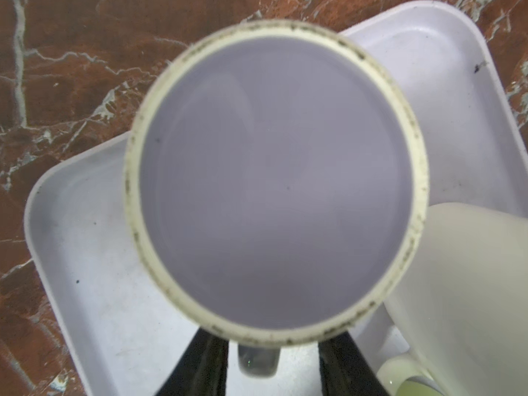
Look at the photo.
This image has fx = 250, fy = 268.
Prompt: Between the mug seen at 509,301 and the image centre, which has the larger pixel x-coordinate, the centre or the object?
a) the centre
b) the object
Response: b) the object

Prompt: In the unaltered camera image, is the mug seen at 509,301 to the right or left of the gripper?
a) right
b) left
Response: a) right

